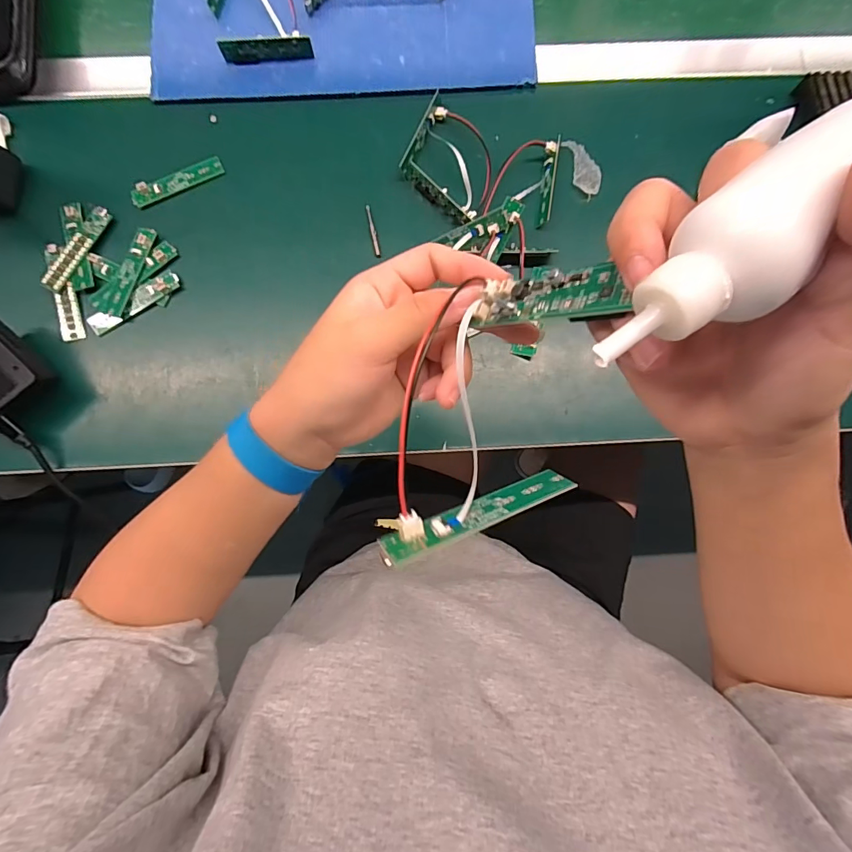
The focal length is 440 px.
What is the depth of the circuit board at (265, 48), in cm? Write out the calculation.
Edges: (221, 53), (312, 47)
Actual span ≈ 8.4 cm
Span in the image = √((312 - 221)² + (53 - 47)²) = 91 px
Distance from the camera = focal length × actual span / span in the image = 440 × 8.4 / 91 = 40.6 cm
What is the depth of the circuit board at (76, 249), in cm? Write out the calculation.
Edges: (107, 210), (46, 289)
Actual span ≈ 8.7 cm
Span in the image = √((107 - 46)² + (289 - 210)²) = 100 px
Distance from the camera = focal length × actual span / span in the image = 440 × 8.7 / 100 = 38.3 cm
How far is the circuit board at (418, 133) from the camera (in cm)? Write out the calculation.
Edges: (438, 93), (400, 170)
Actual span ≈ 7.9 cm
Span in the image = √((438 - 400)² + (170 - 93)²) = 86 px
Distance from the camera = focal length × actual span / span in the image = 440 × 7.9 / 86 = 40.4 cm
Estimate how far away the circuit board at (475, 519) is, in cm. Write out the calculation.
Edges: (378, 544), (576, 485)
Actual span ≈ 8.1 cm
Span in the image = √((576 - 378)² + (544 - 485)²) = 207 px
Distance from the camera = focal length × actual span / span in the image = 440 × 8.1 / 207 = 17.2 cm
